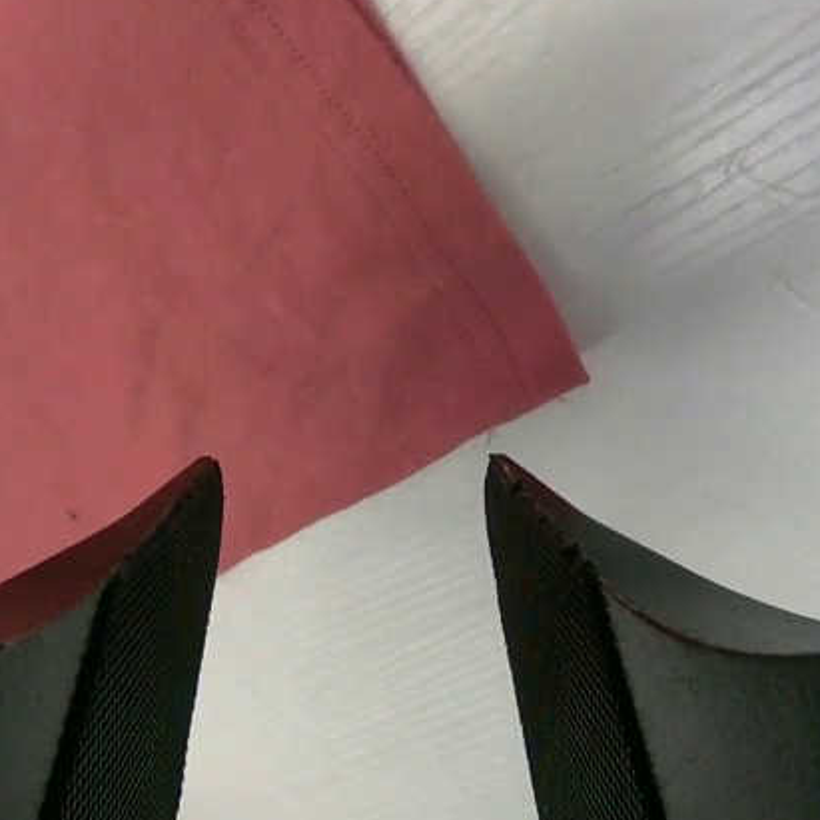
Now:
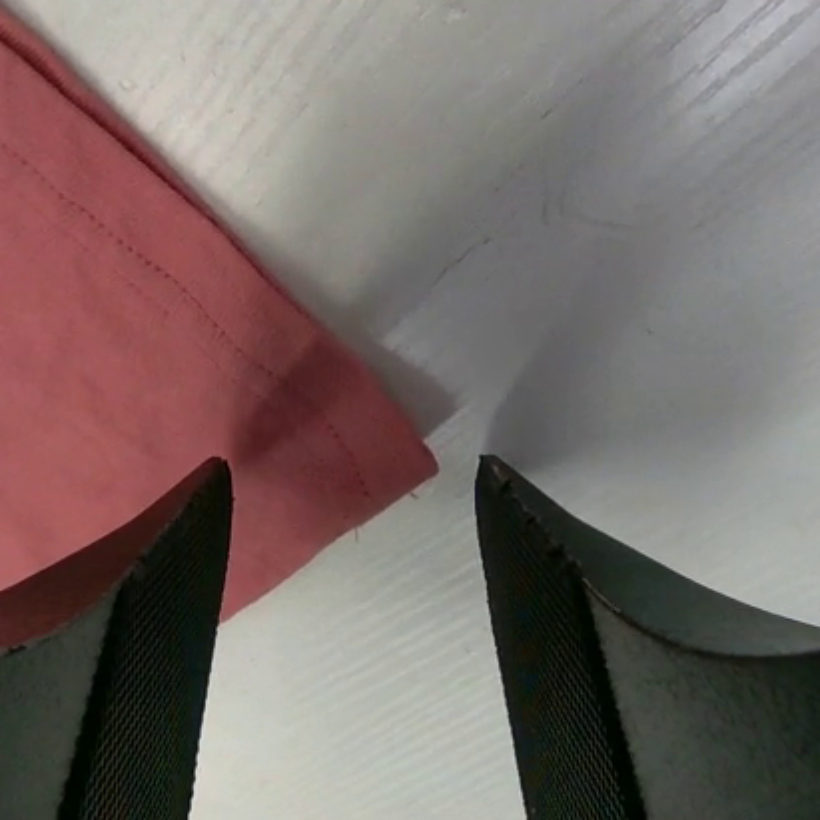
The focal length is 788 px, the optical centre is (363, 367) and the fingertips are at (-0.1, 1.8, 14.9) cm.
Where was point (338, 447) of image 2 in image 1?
[498, 348]
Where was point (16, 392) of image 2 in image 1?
[219, 264]
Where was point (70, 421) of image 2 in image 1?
[259, 298]
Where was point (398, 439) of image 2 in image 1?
[555, 348]
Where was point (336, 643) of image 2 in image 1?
[447, 544]
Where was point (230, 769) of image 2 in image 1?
[294, 669]
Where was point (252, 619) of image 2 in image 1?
[370, 510]
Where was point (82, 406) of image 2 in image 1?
[276, 285]
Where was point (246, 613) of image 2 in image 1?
[366, 504]
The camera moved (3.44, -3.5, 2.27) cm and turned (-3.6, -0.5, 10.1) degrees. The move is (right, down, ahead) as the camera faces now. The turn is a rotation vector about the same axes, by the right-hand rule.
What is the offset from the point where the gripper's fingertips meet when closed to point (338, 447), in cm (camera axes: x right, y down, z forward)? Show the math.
In image 1: (498, 348)
Lens distortion: small
Corrected for the turn = (498, 348) rotated by (3.6, 0.5, -10.1) degrees = (496, 274)
Shift in y = 274 - 447 = -173 px
Pixels from centre = 274 - 367 = -93 px
Depth = (focal length * move down - pixels from centre * move ahead) / shift = (788 * (-3.5) - (-93) * 2.27) / (-173) = (-2758 - (-211.11)) / (-173) = -2546.89 / (-173) = 14.7 cm
Right of the camera = (x - centre x) * depth / focal length = (338 - 363) * 14.7 / 788 = -0.5 cm
Down from the camera = (y - centre y) * depth / focal length = (447 - 367) * 14.7 / 788 = 1.5 cm
From the fingertips = (right, down, depth) - fingertips = (-0.5, 1.5, 14.7) - (-0.1, 1.8, 14.9) = (-0.4, -0.3, -0.2) cm
If I closed now, would that point be between the fingertips? yes
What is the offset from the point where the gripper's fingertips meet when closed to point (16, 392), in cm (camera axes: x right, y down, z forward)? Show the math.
In image 1: (219, 264)
Lens distortion: small
Corrected for the turn = (219, 264) rotated by (3.6, 0.5, -10.1) degrees = (204, 240)
Shift in x = 204 - 16 = 188 px
Pixels from centre = 204 - 363 = -159 px
Depth = (focal length * move right - pixels from centre * move ahead) / shift = (788 * 3.44 - (-159) * 2.27) / 188 = (2710.72 - (-360.93)) / 188 = 3071.65 / 188 = 16.3 cm
Right of the camera = (x - centre x) * depth / focal length = (16 - 363) * 16.3 / 788 = -7.2 cm
Down from the camera = (y - centre y) * depth / focal length = (392 - 367) * 16.3 / 788 = 0.5 cm
From the fingertips = (right, down, depth) - fingertips = (-7.2, 0.5, 16.3) - (-0.1, 1.8, 14.9) = (-7.1, -1.3, 1.4) cm
If I closed now, would that point be between the fingertips? no
